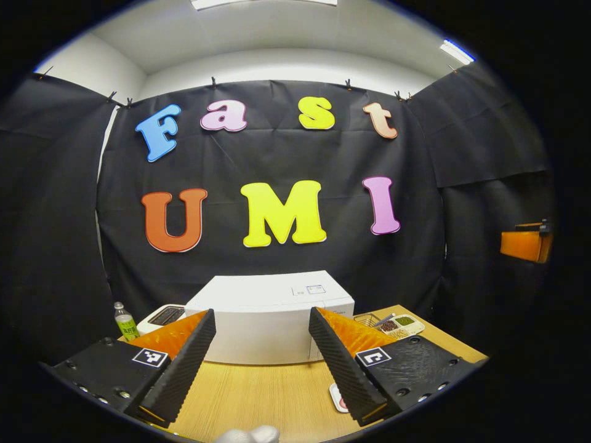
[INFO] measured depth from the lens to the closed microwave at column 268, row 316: 14 in
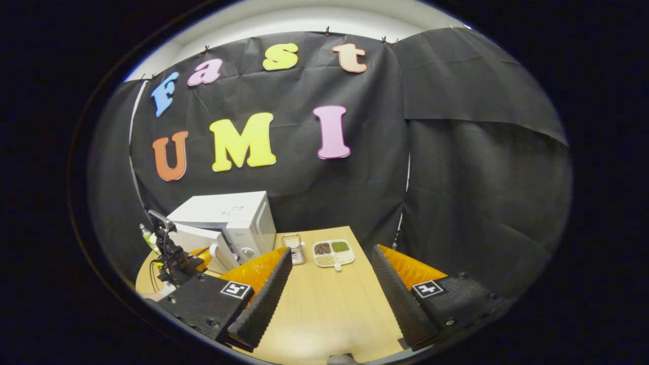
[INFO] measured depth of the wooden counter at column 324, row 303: 15 in
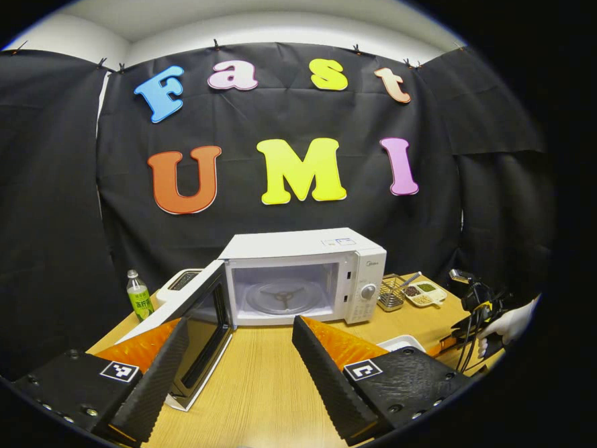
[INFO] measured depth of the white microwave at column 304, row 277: 26 in
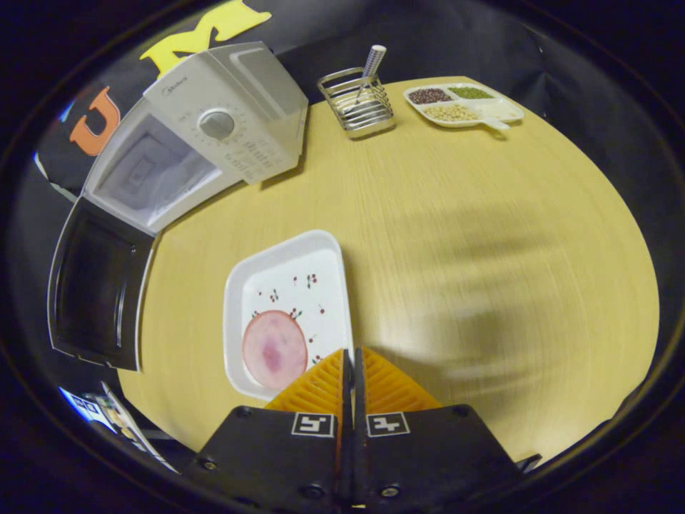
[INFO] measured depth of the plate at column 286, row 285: 8 in
